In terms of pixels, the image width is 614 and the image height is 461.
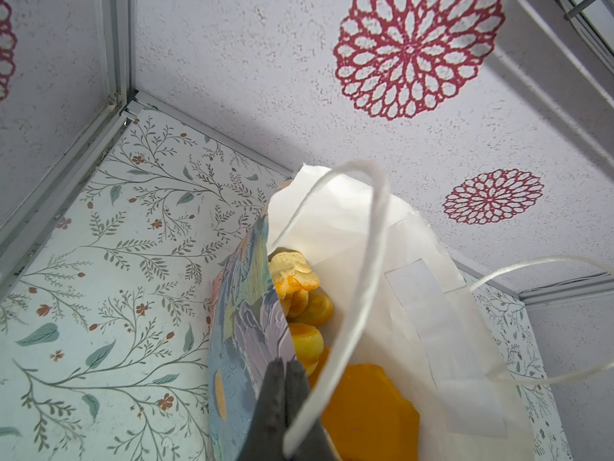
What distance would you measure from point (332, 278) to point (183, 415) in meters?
0.232

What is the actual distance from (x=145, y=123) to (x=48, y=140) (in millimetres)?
133

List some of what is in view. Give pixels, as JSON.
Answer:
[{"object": "thin white cord handles", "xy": [374, 263]}]

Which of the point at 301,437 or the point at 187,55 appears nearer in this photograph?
the point at 301,437

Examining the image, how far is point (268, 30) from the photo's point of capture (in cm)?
36.1

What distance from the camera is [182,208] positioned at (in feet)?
1.284

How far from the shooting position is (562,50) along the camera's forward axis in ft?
1.176

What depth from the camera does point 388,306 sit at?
25.8cm

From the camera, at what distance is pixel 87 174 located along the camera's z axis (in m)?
0.340

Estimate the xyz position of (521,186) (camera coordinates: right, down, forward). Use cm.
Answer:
(41.8, -8.2, 54.4)

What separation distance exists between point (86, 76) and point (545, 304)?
4.033 feet

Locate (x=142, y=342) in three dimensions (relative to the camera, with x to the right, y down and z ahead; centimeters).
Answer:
(-20.1, 12.8, 30.0)

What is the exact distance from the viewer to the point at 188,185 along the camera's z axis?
41.1 centimetres

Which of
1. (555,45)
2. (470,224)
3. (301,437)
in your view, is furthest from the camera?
(470,224)

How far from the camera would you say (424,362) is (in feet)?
0.784

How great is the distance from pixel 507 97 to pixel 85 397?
659mm

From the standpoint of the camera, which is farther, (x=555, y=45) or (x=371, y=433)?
(x=555, y=45)

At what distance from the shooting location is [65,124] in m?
0.353
